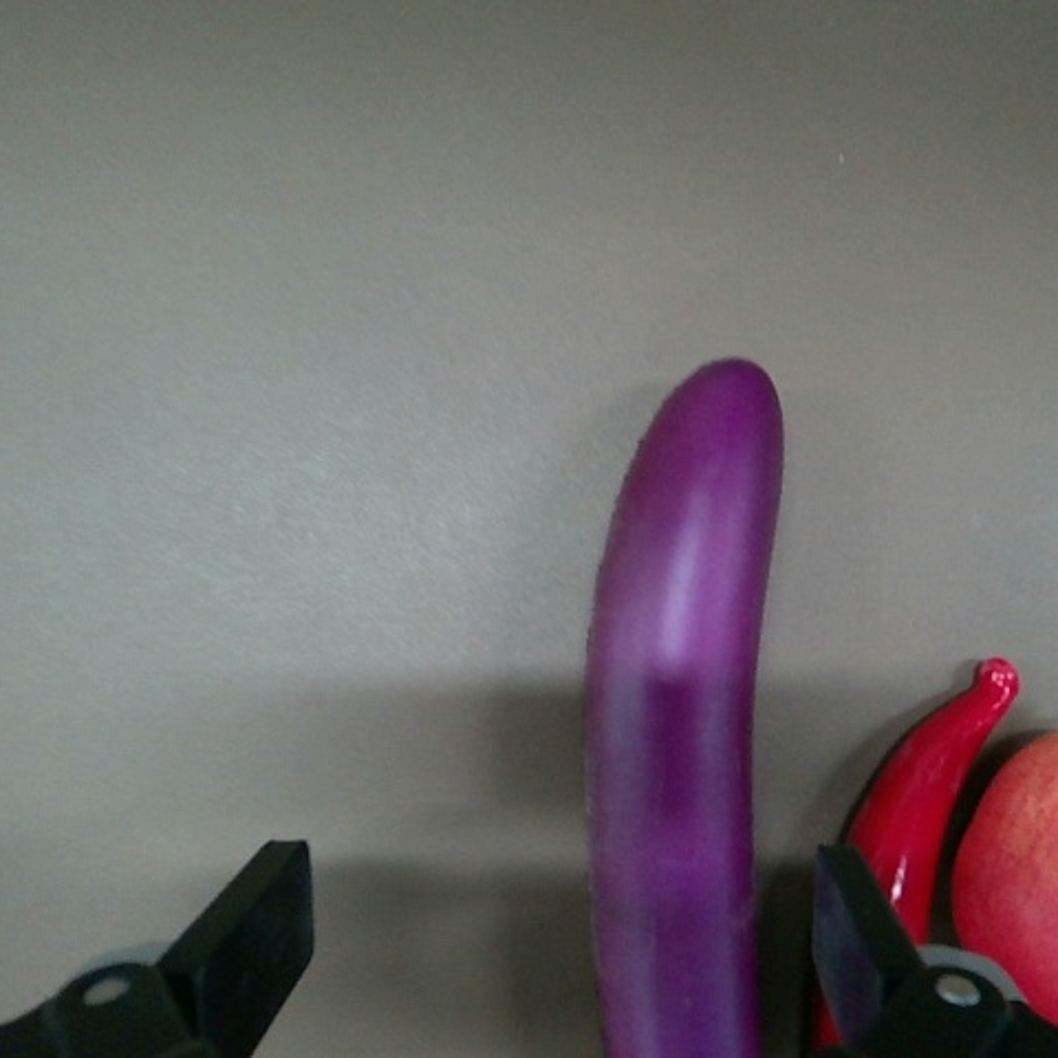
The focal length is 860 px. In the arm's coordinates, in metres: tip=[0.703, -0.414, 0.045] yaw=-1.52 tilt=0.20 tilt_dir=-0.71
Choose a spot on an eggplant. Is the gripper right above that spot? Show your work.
Eggplant: at (684, 574)
Where the gripper would land: (550, 795)
Offset right in the image ≈ 0.026 m
Offset up in the image ≈ 0.055 m
Image right, in the arm's axes = (cos(yaw), sin(yaw)) = (cos(-1.52), sin(-1.52)) = (0.051, -0.999)
Image up, in the arm's axes = (-sin(yaw), cos(yaw)) = (0.999, 0.051)
Move = offset right × image right + offset up × image up = 0.026 × (0.051, -0.999) + 0.055 × (0.999, 0.051) = (0.056, -0.023) m
Target = tip + move = (0.703, -0.414) + (0.056, -0.023) = (0.759, -0.437) m
Distance to move = √(0.056² + (-0.023)²) = 0.061 m
Lined up (within 0.02 m)? 0.061 ≥ 0.02, so no
